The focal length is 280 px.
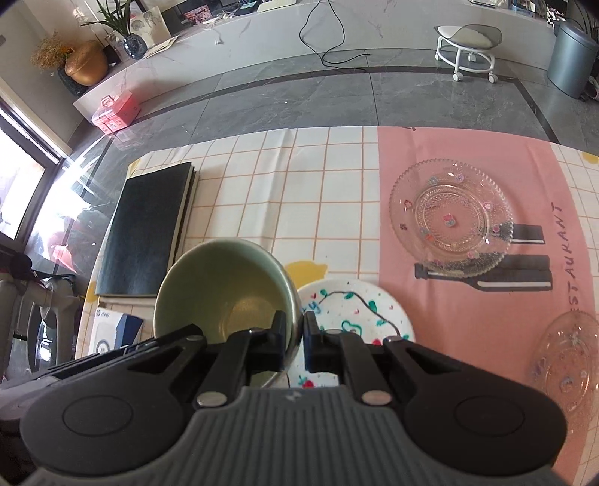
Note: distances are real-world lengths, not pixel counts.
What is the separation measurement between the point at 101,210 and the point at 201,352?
1375 millimetres

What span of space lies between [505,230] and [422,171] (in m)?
0.123

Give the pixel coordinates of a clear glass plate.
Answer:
(449, 212)

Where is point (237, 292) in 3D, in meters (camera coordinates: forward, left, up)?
(0.169, 0.036, -0.025)

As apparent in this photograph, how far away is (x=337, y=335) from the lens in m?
0.097

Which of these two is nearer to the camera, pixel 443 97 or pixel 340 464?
pixel 340 464

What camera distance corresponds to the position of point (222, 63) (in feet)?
4.000

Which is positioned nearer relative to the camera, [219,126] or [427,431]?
[427,431]

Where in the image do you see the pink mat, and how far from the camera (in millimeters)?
(468, 299), 237 millimeters

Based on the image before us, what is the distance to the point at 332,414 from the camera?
52 millimetres

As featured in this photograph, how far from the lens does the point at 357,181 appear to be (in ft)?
1.057

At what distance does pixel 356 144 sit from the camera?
347mm

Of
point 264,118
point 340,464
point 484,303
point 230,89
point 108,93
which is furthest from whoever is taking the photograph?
point 108,93

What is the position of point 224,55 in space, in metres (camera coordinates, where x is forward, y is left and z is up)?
(1.171, 0.374, 1.024)

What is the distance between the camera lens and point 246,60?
120.4cm

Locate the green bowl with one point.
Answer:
(225, 287)

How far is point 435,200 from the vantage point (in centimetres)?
28.6

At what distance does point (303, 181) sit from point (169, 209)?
183mm

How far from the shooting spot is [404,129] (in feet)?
1.128

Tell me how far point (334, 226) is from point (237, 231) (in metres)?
0.116
